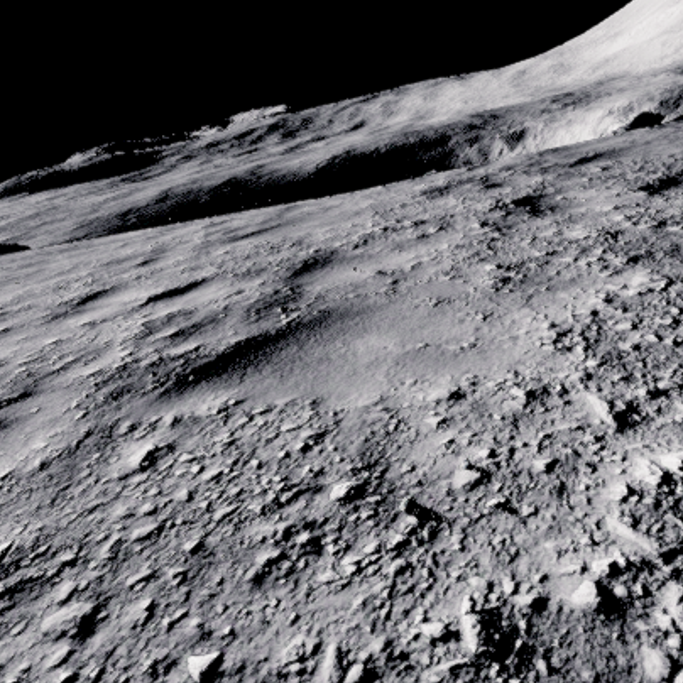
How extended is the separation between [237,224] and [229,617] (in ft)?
23.3

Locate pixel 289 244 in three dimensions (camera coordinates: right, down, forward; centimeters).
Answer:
(-54, -98, 550)

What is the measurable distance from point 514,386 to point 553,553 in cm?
82

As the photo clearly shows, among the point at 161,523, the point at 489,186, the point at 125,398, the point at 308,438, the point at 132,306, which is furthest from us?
the point at 489,186

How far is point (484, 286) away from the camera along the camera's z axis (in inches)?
123

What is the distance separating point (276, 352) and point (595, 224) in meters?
2.57

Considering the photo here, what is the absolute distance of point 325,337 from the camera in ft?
9.24

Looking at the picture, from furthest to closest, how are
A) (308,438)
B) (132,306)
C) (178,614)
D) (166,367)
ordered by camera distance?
(132,306)
(166,367)
(308,438)
(178,614)

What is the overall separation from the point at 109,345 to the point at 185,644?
8.45 ft

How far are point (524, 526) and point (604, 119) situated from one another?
86.4m

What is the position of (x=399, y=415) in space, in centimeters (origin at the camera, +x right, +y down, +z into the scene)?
(20, 27, 196)

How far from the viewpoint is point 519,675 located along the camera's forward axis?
101 cm

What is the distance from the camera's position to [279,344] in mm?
2842

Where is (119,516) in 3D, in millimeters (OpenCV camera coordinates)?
(-711, 560, 1655)

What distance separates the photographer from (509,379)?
2.07 meters

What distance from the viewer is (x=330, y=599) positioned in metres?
1.24

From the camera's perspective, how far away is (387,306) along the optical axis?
122 inches

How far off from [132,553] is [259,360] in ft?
4.29

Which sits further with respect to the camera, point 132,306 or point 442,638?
point 132,306

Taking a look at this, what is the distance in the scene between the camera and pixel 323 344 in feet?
8.96

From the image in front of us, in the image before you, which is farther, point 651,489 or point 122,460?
point 122,460

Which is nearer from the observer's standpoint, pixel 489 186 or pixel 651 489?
pixel 651 489

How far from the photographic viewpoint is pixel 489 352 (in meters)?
2.32
